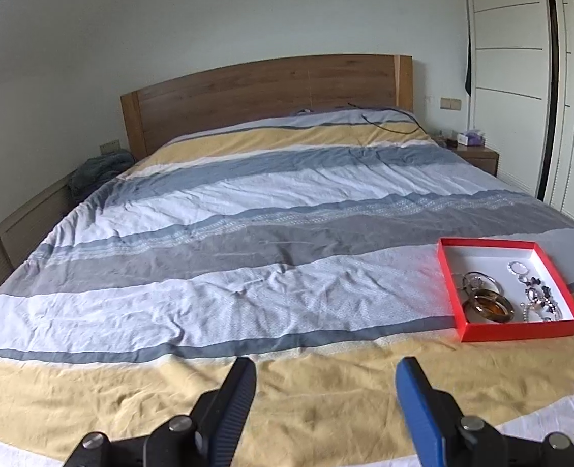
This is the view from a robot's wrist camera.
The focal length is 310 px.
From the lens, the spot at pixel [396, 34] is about 166.7 centimeters away.
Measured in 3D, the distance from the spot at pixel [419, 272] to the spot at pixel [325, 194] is 41.5 centimeters.
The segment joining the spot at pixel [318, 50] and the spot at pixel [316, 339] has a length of 186.1 centimeters.
